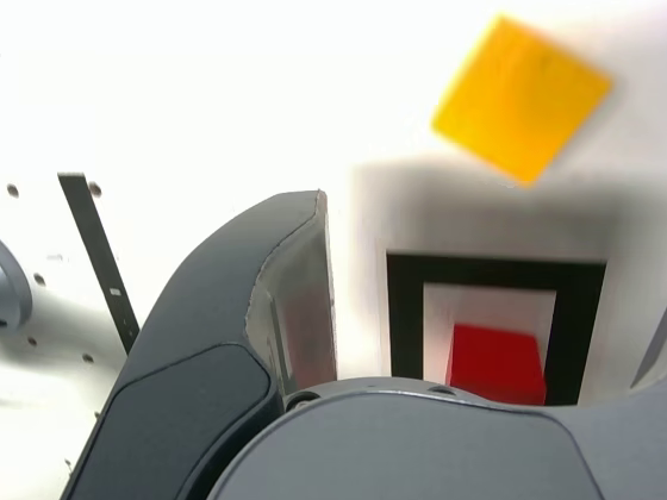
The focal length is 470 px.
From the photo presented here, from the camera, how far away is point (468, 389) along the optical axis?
0.207 meters

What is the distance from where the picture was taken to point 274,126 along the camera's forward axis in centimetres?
21.6

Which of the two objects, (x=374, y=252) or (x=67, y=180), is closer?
(x=374, y=252)

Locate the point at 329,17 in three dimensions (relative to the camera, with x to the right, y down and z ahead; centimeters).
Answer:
(-0.2, -9.5, 18.7)

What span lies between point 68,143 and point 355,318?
0.187 metres

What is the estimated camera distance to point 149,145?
0.238m

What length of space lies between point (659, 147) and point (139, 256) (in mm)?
265

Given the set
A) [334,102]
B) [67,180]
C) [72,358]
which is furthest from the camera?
[72,358]

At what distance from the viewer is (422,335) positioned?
25.2 centimetres

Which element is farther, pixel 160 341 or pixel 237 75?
pixel 237 75

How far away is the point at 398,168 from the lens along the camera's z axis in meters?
0.210

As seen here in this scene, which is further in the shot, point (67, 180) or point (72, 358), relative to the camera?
point (72, 358)

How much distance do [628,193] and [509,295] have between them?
6.8cm

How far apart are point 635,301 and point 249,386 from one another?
0.207 metres

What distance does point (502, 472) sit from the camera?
0.052 metres

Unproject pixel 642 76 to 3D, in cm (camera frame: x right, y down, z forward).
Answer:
(11.3, -6.3, 17.0)

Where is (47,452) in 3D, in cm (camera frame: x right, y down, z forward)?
(-27.3, 19.4, 43.6)

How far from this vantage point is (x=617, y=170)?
0.187 meters

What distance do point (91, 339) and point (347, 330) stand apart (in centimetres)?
19.6

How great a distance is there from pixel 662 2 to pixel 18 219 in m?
0.347

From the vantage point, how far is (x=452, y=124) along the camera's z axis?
0.509ft

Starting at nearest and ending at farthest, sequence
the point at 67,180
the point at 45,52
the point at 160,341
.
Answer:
the point at 160,341, the point at 45,52, the point at 67,180

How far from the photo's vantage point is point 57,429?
1.337 ft
